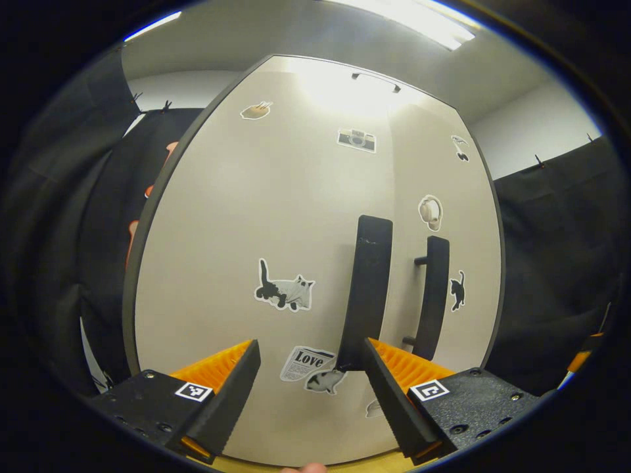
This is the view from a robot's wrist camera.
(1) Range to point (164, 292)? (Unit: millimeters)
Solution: 161 millimeters
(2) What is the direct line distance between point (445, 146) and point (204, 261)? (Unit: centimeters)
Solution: 43.0 centimeters
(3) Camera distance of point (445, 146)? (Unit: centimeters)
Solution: 30.4 centimeters
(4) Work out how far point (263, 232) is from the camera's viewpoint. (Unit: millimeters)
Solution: 199 millimeters
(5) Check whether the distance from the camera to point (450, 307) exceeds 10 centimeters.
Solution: yes
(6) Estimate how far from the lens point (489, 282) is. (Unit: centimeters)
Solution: 24.3 centimeters
